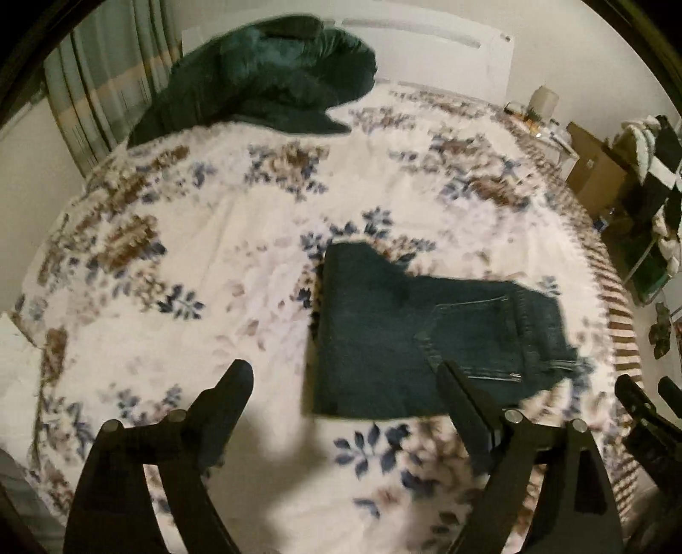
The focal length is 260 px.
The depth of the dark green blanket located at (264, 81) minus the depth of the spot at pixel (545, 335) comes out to 34.1 cm.
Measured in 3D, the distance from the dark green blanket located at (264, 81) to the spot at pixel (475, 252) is 85.7 cm.
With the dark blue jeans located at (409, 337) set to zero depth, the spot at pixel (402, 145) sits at 34.3 cm.
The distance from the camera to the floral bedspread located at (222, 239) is 48.4 cm.
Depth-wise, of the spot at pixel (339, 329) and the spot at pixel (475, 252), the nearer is the spot at pixel (339, 329).
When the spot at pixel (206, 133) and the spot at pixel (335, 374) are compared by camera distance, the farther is the spot at pixel (206, 133).
